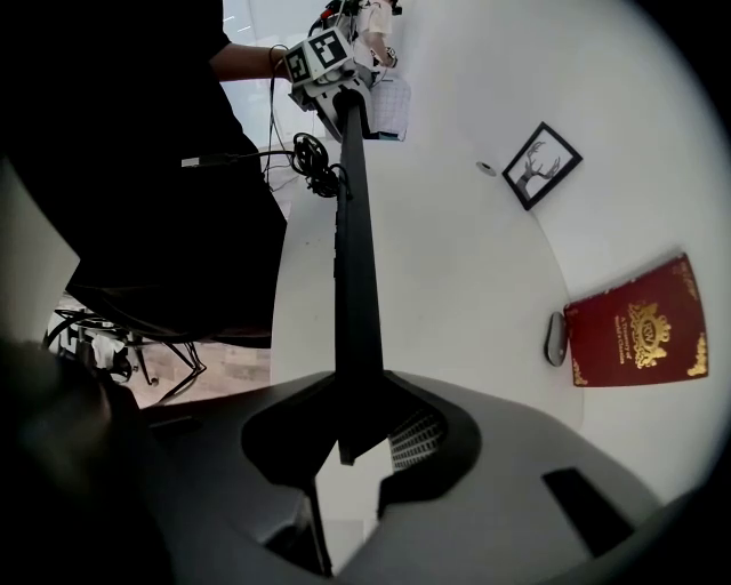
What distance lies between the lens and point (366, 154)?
37.0 centimetres

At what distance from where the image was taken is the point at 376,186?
324 millimetres

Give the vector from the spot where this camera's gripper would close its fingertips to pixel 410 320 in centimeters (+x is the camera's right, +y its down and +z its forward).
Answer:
(6.8, -1.0, 12.8)

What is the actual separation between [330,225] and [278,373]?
0.24 metres

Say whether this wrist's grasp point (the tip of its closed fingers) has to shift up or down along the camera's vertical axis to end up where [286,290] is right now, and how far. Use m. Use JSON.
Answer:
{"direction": "up", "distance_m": 0.052}

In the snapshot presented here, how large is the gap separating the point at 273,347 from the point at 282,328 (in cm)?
3.0

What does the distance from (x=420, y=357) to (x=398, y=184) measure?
13.15 inches

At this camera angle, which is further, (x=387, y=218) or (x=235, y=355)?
(x=235, y=355)

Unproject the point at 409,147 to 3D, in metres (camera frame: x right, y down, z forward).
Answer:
(0.119, -0.395, 0.392)

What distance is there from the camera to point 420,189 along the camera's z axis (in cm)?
32.8

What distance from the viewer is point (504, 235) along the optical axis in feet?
0.97

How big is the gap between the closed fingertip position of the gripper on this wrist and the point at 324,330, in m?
0.13

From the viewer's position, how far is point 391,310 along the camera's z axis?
0.24 metres

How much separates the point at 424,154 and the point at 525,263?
14.61 inches

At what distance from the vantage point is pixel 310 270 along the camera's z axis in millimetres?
255

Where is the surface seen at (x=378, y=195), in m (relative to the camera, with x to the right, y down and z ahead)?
(0.023, -0.185, 0.314)

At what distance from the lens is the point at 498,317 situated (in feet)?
0.78

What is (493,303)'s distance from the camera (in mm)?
245

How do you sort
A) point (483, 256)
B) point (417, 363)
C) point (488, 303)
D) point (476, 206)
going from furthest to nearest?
1. point (476, 206)
2. point (483, 256)
3. point (488, 303)
4. point (417, 363)

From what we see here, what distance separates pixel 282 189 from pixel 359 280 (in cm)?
176.1

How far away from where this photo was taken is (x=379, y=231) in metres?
0.28

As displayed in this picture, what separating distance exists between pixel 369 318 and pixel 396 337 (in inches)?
5.50

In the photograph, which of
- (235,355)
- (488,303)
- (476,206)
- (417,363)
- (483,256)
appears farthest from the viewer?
(235,355)

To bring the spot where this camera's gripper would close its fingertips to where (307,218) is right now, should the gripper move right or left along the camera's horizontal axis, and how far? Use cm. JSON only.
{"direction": "left", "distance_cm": 9.9}

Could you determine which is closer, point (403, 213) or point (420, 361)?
point (420, 361)

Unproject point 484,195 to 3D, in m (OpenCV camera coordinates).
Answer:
(0.285, -0.227, 0.338)

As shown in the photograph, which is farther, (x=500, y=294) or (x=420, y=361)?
(x=500, y=294)
